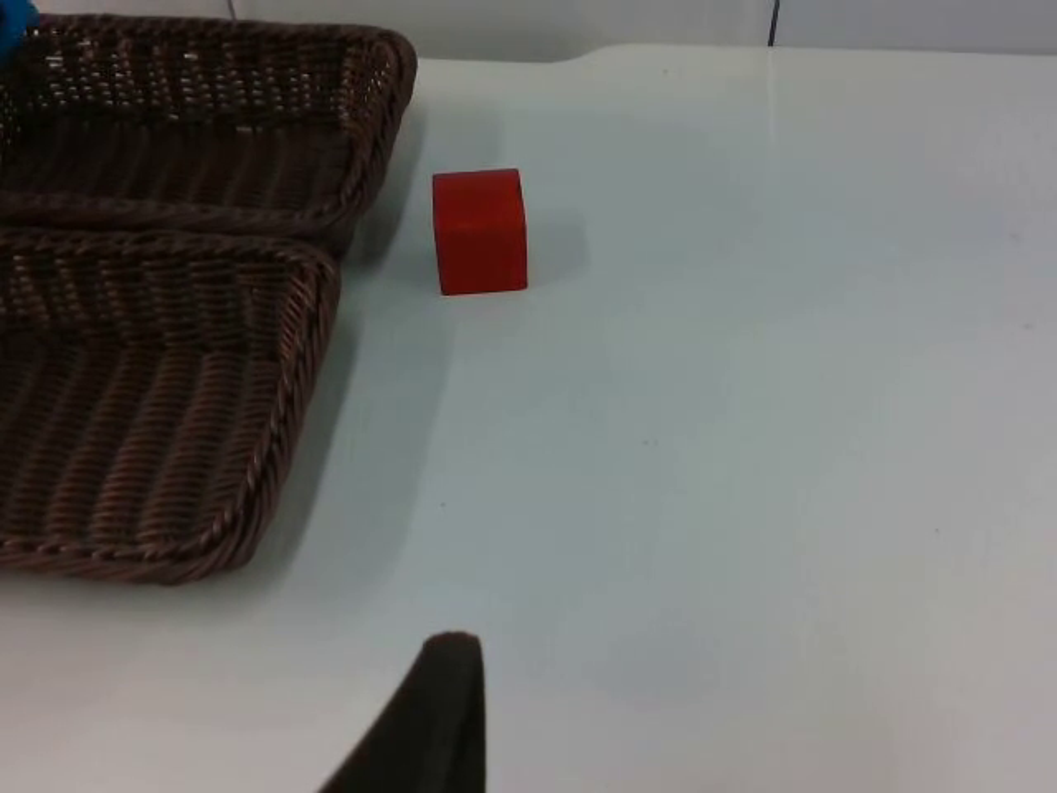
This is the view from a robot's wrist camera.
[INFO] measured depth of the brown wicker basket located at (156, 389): 52 centimetres
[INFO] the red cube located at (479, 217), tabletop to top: 5 centimetres
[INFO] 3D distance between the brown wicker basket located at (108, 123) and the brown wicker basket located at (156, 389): 25 centimetres
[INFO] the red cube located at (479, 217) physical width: 5 centimetres
